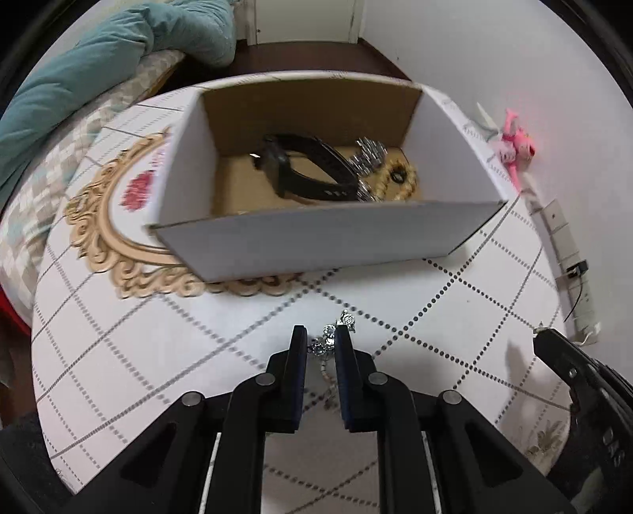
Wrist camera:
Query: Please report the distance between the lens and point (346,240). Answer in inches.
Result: Around 4.7 inches.
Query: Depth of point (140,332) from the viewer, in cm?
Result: Around 12.8 centimetres.
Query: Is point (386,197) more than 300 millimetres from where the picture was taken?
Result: No.
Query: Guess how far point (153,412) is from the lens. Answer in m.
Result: Around 0.109 metres.
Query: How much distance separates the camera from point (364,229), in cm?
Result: Around 11.0 centimetres.
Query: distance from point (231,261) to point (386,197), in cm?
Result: Around 12.4 centimetres.
